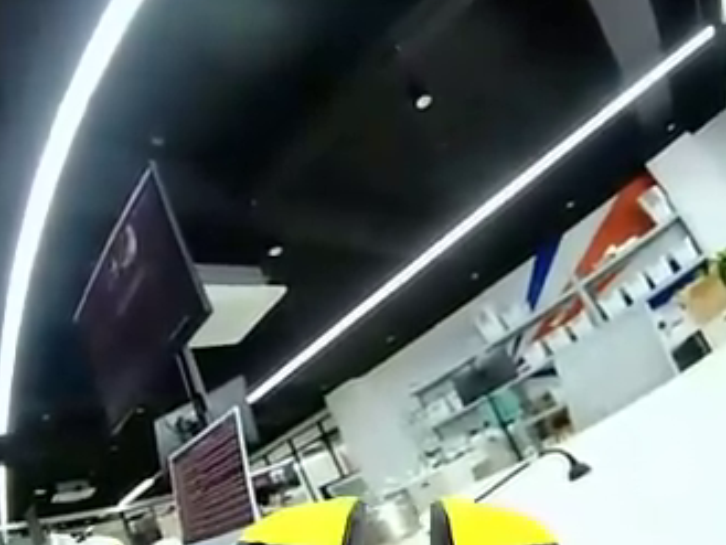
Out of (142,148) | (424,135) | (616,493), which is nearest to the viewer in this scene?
(616,493)

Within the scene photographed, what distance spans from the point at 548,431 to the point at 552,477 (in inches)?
186.99

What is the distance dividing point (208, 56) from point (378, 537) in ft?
8.189

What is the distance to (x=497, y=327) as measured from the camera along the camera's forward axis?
5151 mm

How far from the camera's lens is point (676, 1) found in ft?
8.822

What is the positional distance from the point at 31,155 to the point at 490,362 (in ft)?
12.983

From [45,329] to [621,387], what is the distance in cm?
401.2

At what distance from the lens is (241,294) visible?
3461mm

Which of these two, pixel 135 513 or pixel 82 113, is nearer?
pixel 82 113

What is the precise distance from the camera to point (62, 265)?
9.432 ft

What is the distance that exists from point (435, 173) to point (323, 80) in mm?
1421

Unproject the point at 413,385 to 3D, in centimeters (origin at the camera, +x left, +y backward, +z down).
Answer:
(-58.3, -529.5, 131.2)

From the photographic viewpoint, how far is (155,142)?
8.215ft

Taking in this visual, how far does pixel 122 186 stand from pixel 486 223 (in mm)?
3453

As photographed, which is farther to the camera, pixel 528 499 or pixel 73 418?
pixel 73 418

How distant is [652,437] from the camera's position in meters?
0.536

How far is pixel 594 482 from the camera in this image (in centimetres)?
49.9

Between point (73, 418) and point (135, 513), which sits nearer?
point (73, 418)

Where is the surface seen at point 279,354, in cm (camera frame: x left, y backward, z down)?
(93.3, -503.9, 89.5)

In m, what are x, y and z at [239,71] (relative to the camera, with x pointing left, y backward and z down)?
(0.700, -2.359, -1.115)

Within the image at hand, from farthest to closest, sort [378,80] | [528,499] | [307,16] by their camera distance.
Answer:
[378,80] > [307,16] > [528,499]

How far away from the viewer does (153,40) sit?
77.62 inches

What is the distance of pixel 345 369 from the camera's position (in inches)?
217.57
